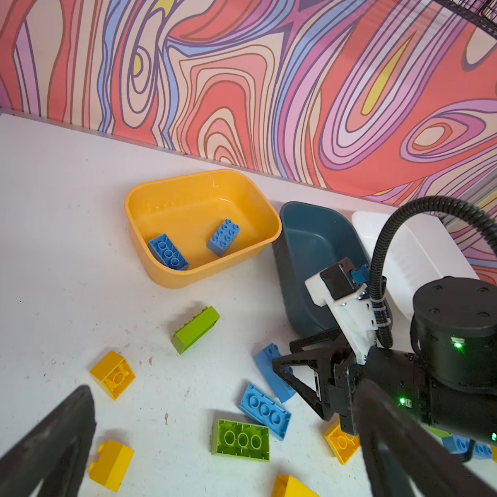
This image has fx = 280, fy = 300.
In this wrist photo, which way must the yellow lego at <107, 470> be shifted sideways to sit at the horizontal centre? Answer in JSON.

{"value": "right"}

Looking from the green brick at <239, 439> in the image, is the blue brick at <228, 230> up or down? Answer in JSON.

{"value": "up"}

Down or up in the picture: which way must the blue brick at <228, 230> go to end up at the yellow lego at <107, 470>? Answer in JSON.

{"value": "down"}

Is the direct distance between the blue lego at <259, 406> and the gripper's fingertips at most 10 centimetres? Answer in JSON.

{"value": false}

